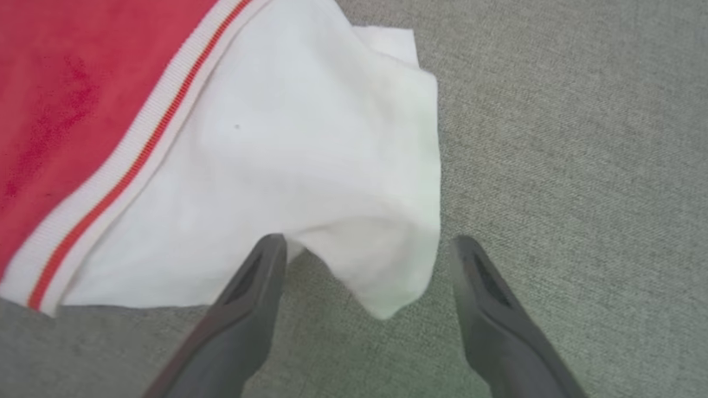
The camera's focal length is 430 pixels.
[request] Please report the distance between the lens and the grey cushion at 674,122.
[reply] It's about 16.6 centimeters away.
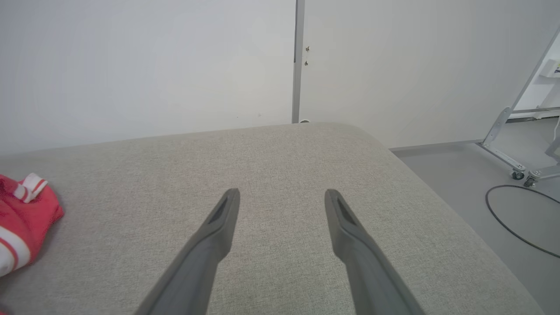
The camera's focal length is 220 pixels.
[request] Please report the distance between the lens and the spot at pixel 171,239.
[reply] It's about 23.5 centimeters away.
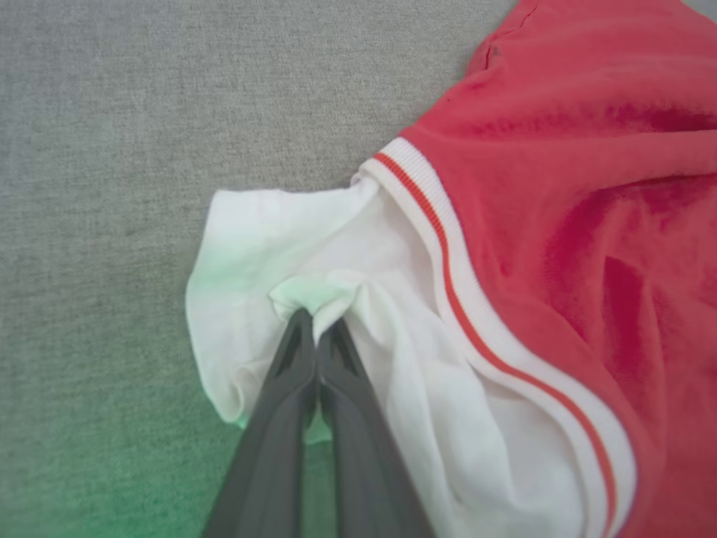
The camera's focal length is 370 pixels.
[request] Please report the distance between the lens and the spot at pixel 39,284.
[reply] It's about 8.8 centimeters away.
